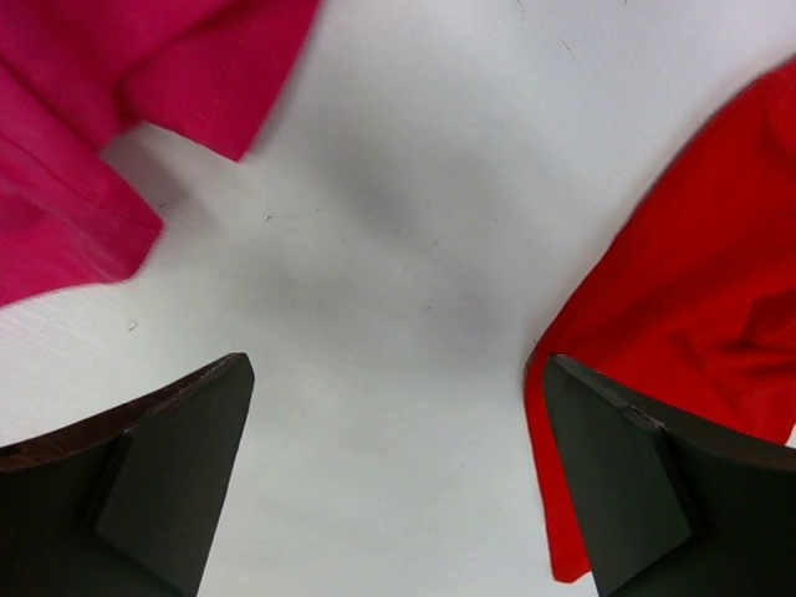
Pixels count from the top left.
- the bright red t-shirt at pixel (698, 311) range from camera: 19.8 centimetres
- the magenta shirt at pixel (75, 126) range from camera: 13.9 centimetres
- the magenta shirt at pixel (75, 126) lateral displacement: Left 9.2 centimetres
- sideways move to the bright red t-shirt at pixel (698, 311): Right 12.4 centimetres
